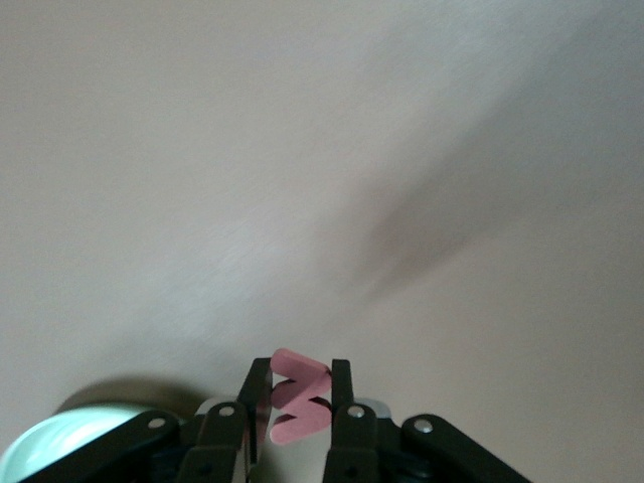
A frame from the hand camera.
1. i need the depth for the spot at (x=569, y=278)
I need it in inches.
Estimated at 8.9in.
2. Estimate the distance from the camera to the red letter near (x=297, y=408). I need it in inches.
Approximately 5.6in.
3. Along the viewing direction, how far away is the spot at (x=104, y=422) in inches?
Roughly 10.8in from the viewpoint.
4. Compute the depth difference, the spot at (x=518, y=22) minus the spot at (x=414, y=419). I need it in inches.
3.4in, approximately.
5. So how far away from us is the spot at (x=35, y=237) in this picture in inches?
About 10.1in.
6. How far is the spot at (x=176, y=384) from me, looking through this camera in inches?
Roughly 10.6in from the viewpoint.
